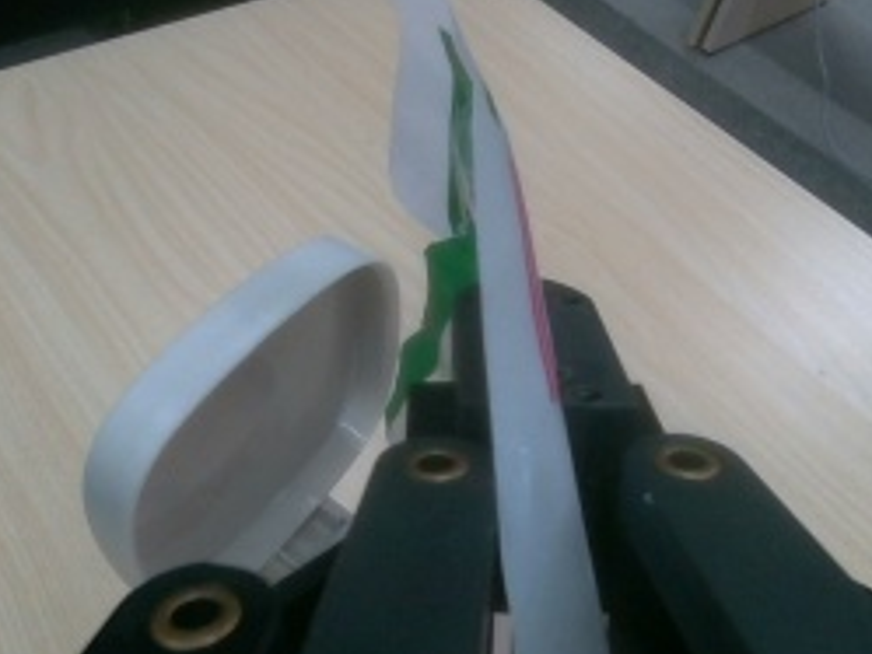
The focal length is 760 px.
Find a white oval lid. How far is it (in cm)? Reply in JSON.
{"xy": [243, 421], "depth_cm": 14.3}
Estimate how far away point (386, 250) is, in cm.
37.5
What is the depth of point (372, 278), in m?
0.146
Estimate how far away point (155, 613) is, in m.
0.057
